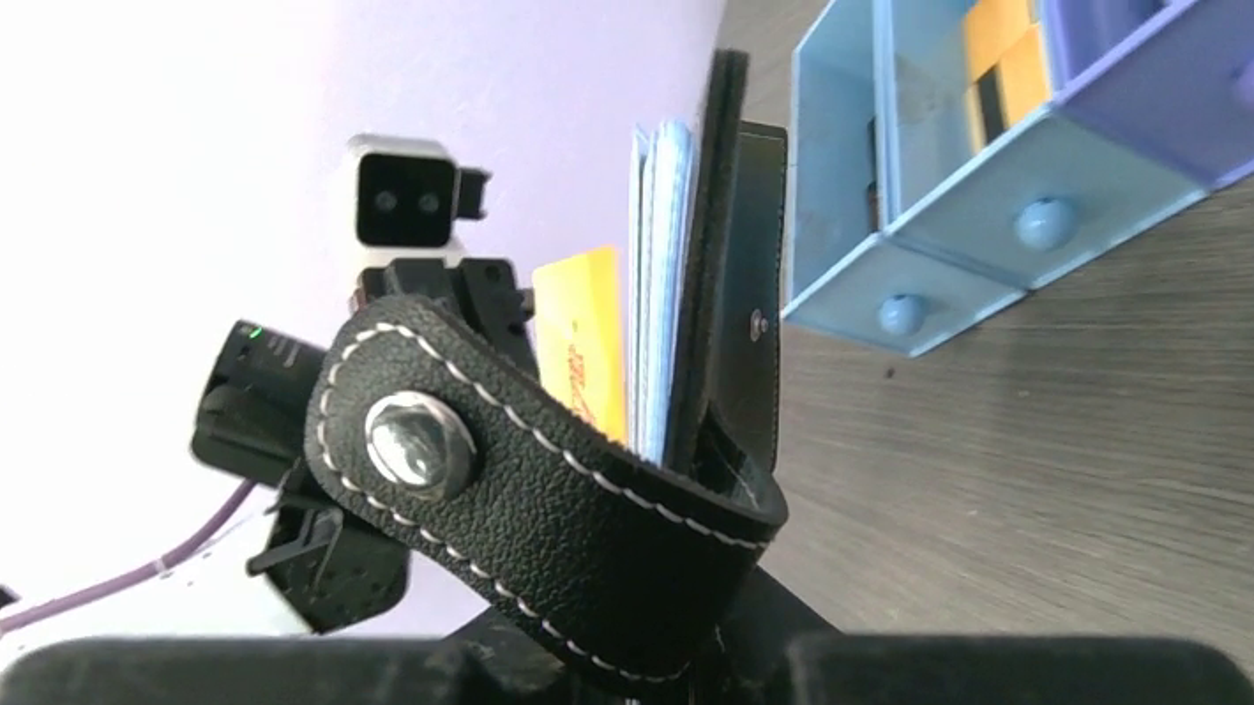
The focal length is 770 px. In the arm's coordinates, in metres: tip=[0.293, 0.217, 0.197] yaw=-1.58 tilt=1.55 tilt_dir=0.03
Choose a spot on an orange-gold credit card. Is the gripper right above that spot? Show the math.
Orange-gold credit card: at (580, 334)
Spot straight below the gripper: (1242, 658)
Gap right in the image ≈ -0.039 m
Gap up in the image ≈ 0.078 m
Image right, in the arm's axes = (cos(yaw), sin(yaw)) = (cos(-1.58), sin(-1.58)) = (-0.009, -1.000)
Image up, in the arm's axes = (-sin(yaw), cos(yaw)) = (1.000, -0.009)
Move = gap right × image right + gap up × image up = -0.039 × (-0.009, -1.000) + 0.078 × (1.000, -0.009) = (0.078, 0.038) m
Goal = tip + move = (0.293, 0.217) + (0.078, 0.038) = (0.371, 0.255) m
Length of the move = √(0.078² + 0.038²) = 0.087 m
Lined up (within 0.02 m)? 0.087 ≥ 0.02, so no
